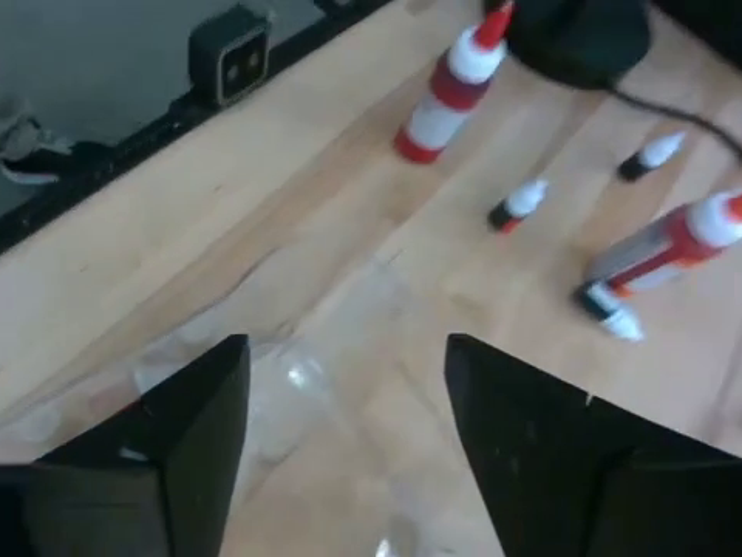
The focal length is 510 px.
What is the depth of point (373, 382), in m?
0.291
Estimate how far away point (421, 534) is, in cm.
26.4
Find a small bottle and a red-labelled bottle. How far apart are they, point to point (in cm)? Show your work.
Small bottle: pixel (518, 206), depth ≈ 32.6 cm
Red-labelled bottle: pixel (466, 67), depth ≈ 28.3 cm
Difference across the image ≈ 8.7 cm
Depth difference = 32.6 - 28.3 = 4.3 cm
Total distance = sqrt(difference across the image^2 + depth difference^2) = sqrt(8.7^2 + 4.3^2) = 9.7 cm
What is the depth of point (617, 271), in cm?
32.7
